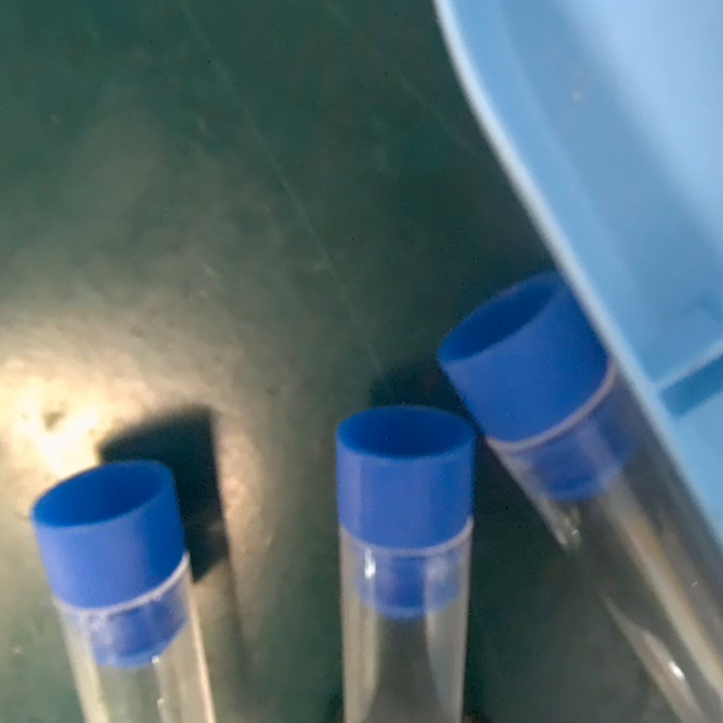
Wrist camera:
To slide the blue lid at (523, 360) toward the blue-capped test tube at (106, 522), which way do I push it, right or left, from the camera's view?
[A] right
[B] left
B
Which side of the photo is the blue-capped test tube at (106, 522) on, left or right?
[A] right
[B] left
B
To blur out the blue lid at (523, 360) for privacy, which half of the image can stay sharp, right or left?
[A] left
[B] right
A
